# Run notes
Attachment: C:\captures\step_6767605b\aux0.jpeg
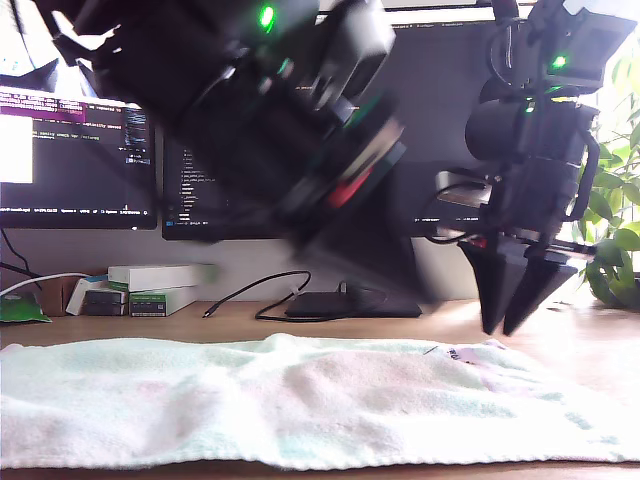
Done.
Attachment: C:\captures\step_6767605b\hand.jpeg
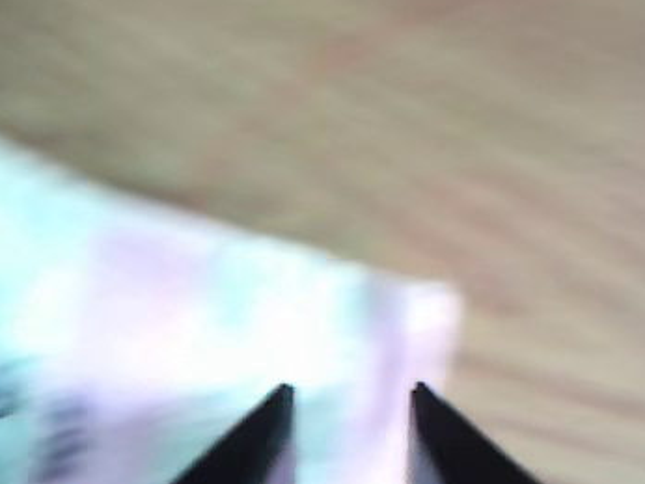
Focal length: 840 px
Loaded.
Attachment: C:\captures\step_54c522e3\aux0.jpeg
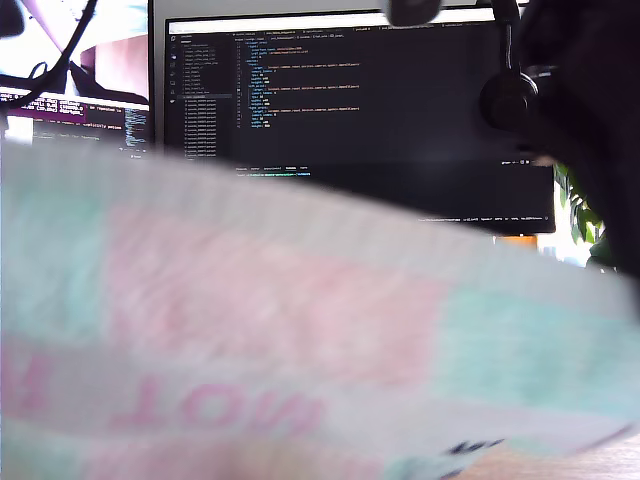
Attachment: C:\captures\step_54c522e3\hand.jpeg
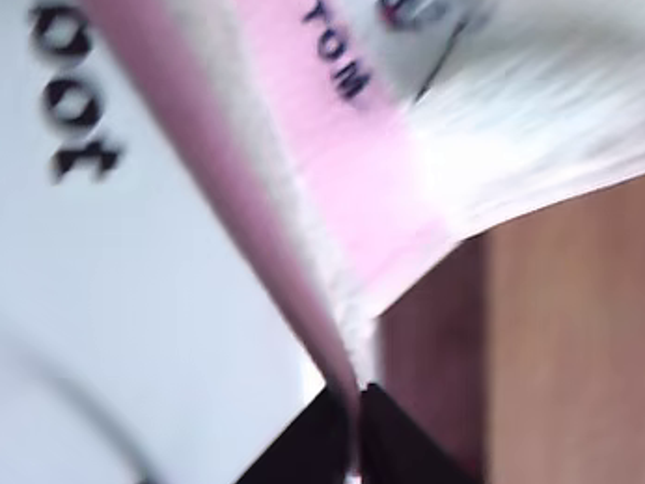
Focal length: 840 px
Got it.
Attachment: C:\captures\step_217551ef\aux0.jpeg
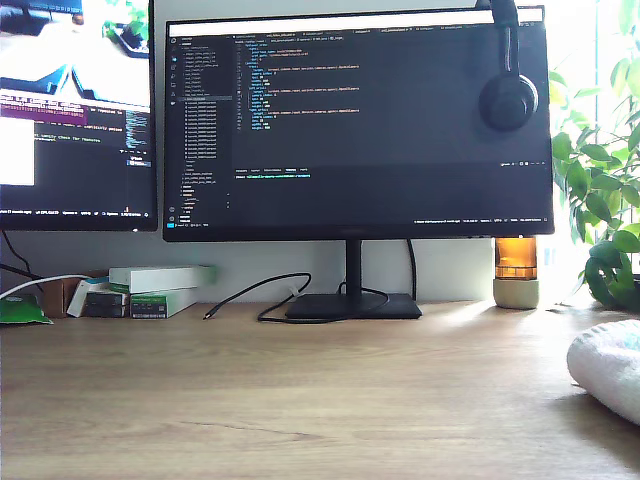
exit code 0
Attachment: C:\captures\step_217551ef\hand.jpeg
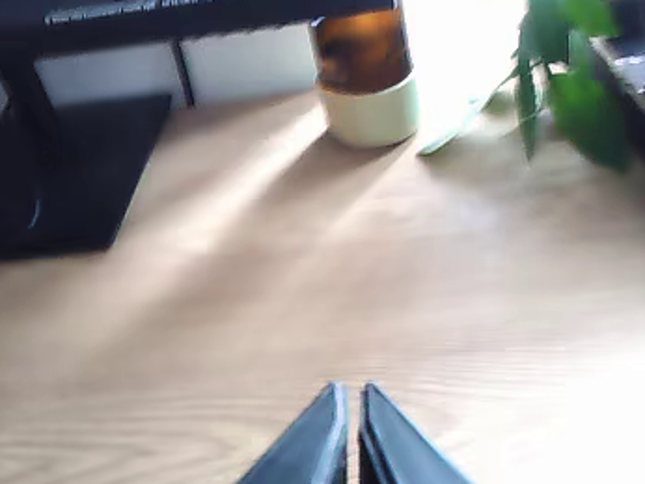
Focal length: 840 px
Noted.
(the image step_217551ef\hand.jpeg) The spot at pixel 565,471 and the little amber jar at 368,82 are 26.4 cm apart.
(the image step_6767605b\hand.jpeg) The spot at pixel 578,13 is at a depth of 13.3 cm.
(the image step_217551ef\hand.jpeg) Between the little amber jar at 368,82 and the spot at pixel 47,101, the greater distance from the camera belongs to the spot at pixel 47,101.
